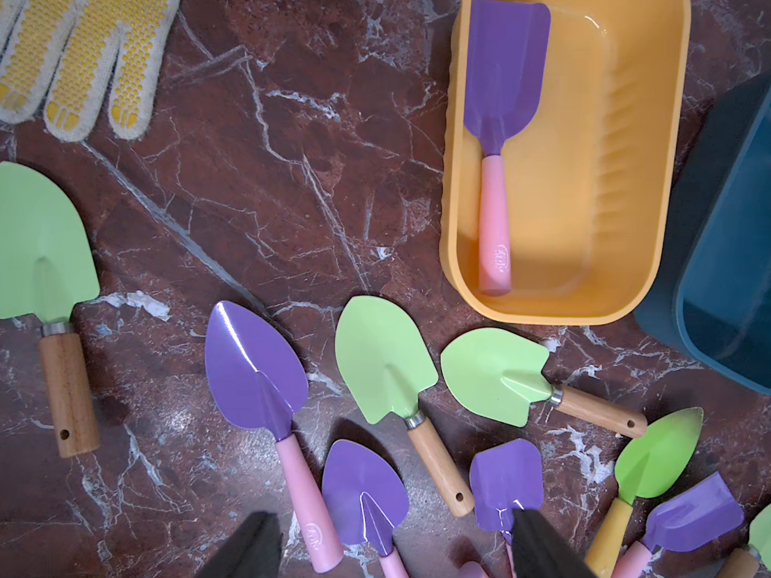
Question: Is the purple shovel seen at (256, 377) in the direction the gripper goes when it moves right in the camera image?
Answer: No

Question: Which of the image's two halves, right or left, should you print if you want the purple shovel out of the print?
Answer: Right

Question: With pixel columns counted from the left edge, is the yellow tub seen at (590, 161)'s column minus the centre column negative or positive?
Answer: Positive

